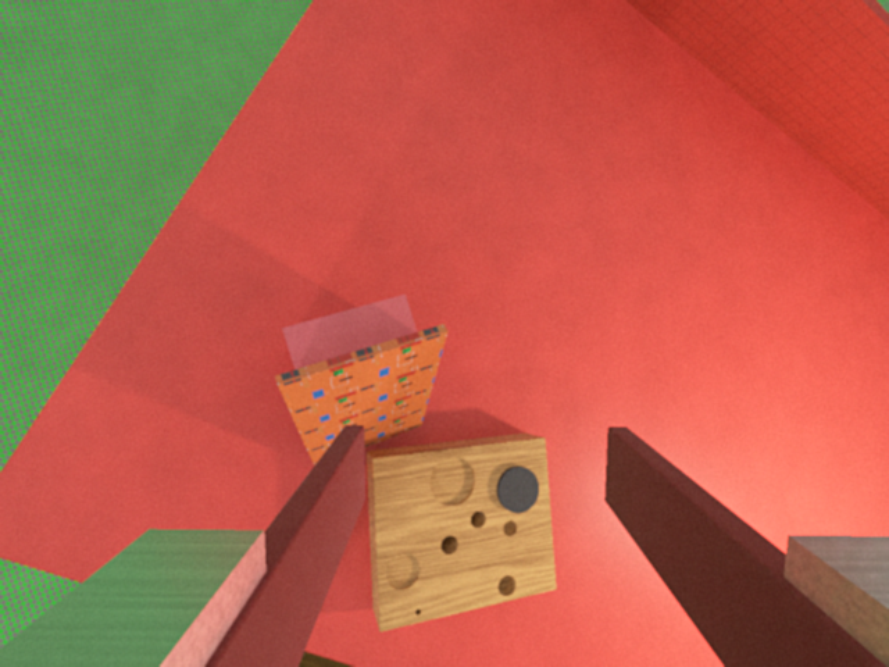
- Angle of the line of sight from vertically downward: 19°
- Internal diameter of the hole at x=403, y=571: 0.04 m
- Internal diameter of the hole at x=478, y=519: 0.02 m
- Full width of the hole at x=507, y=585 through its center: 0.02 m
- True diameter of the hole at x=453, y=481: 0.05 m
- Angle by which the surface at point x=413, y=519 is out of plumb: 90°
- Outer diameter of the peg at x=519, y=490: 0.05 m
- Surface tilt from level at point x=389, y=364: 63°
